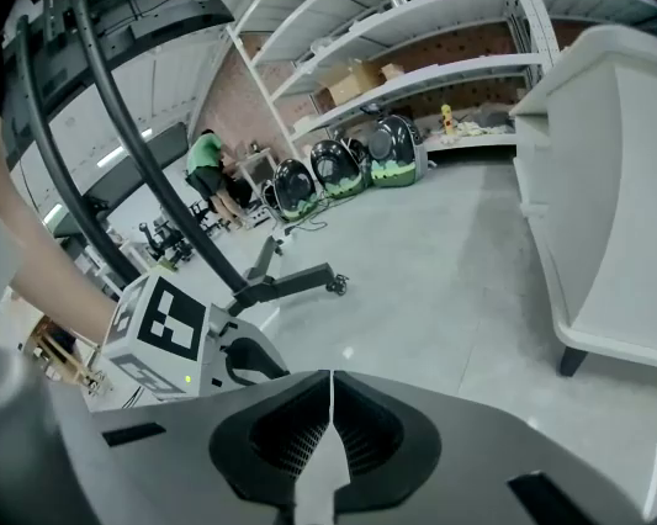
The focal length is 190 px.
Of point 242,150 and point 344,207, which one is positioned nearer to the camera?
point 344,207

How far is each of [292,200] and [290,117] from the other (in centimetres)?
175.8

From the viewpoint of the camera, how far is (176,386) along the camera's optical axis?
9.5 cm

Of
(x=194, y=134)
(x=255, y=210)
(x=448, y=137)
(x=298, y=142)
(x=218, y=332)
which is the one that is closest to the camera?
(x=218, y=332)

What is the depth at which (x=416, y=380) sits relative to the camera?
27.7 centimetres

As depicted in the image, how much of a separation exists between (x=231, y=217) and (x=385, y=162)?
2.32 meters

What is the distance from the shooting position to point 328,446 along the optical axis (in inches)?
9.45

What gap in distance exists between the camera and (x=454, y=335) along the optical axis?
30.6cm

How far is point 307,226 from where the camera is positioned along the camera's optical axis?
1.15m

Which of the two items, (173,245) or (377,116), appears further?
(173,245)

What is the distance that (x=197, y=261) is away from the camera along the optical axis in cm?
209.0

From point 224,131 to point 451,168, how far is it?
153.43 inches

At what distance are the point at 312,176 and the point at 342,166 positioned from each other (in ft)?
1.02

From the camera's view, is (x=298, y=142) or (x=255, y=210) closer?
(x=255, y=210)

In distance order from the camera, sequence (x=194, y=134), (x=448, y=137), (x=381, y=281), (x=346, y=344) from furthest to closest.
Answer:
(x=194, y=134)
(x=448, y=137)
(x=381, y=281)
(x=346, y=344)

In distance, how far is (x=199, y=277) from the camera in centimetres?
148.0

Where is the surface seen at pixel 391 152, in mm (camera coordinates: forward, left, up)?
(932, -342, 617)

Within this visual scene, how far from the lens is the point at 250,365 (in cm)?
21.4

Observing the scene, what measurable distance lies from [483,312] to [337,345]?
0.33 m

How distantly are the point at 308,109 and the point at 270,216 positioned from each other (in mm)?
1418

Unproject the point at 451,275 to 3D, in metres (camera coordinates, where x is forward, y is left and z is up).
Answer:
(0.420, -0.312, -0.029)

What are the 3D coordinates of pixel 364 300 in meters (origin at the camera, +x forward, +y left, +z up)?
(0.485, -0.095, -0.100)

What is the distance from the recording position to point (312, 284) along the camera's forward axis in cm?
49.3
